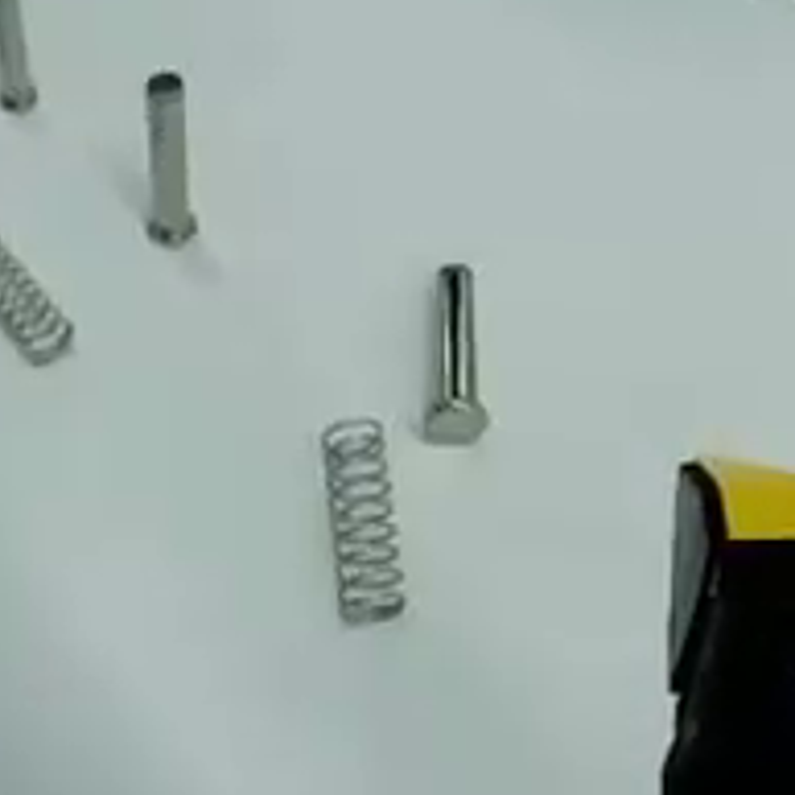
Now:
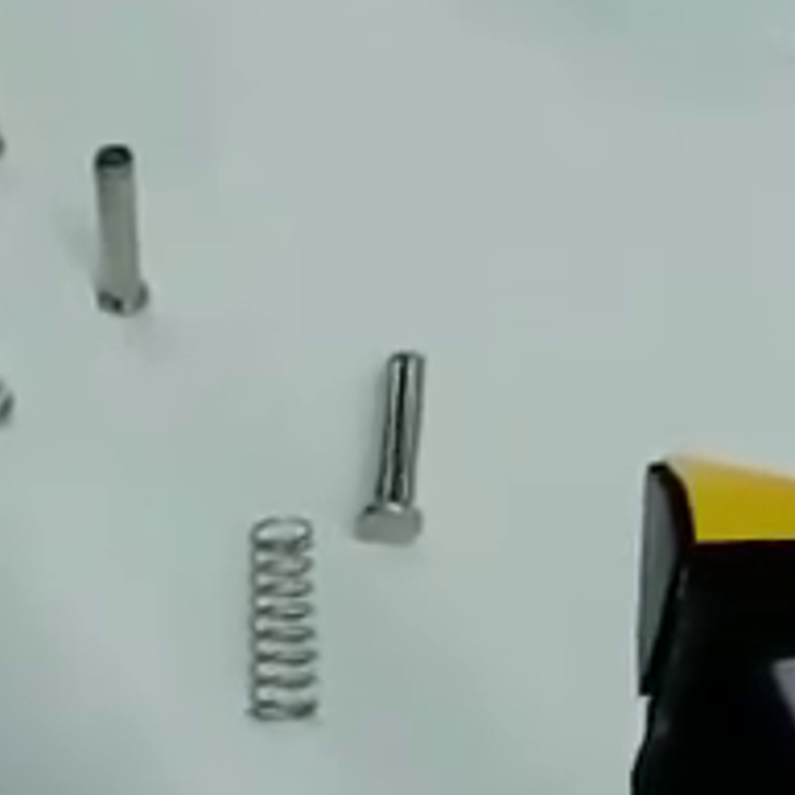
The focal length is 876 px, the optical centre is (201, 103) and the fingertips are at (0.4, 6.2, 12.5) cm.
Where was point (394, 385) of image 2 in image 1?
[446, 296]
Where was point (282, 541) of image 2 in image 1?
[352, 444]
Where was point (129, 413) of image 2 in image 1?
[184, 340]
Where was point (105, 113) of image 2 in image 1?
[135, 63]
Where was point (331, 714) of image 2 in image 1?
[414, 611]
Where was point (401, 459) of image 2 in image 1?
[461, 364]
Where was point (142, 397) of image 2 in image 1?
[196, 323]
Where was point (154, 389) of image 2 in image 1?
[207, 314]
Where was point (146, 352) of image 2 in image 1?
[198, 279]
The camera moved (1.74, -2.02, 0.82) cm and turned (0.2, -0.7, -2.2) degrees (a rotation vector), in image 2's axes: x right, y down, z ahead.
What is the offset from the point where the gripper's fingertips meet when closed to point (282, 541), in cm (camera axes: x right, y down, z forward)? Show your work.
Same point in image 1: (352, 444)
Lens distortion: too large to triangulate
Estimated depth ≈ 20.3 cm
Right of the camera ≈ 2.1 cm
Down from the camera ≈ 11.2 cm
Offset = (right, down, depth) - fingertips = (2.1, 11.2, 20.3) - (0.4, 6.2, 12.5) = (1.7, 5.0, 7.8) cm
Between the fingers? no
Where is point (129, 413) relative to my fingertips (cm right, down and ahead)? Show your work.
Same point in image 1: (184, 340)
Lens distortion: too large to triangulate
Estimated depth ≈ 23.8 cm
Right of the camera ≈ -2.0 cm
Down from the camera ≈ 8.8 cm
Offset = (right, down, depth) - fingertips = (-2.0, 8.8, 23.8) - (0.4, 6.2, 12.5) = (-2.4, 2.6, 11.3) cm
Between the fingers? no
